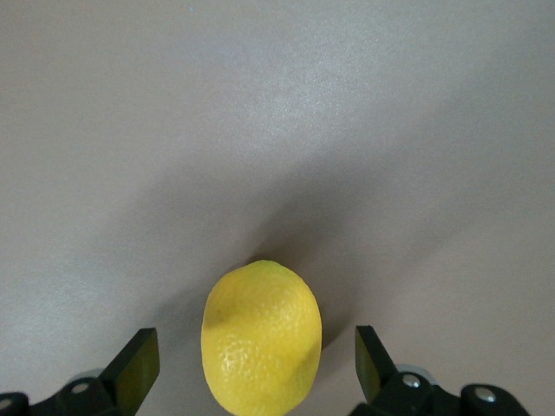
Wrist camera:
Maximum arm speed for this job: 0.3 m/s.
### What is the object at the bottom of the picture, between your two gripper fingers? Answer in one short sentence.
It is a yellow lemon.

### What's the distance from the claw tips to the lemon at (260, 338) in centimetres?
1.2cm

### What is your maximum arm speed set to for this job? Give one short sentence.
My maximum arm speed is set to 0.3 m/s.

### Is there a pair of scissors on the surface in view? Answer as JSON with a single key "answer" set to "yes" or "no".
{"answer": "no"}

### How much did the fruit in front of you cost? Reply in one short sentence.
I can't tell its price from a photo.

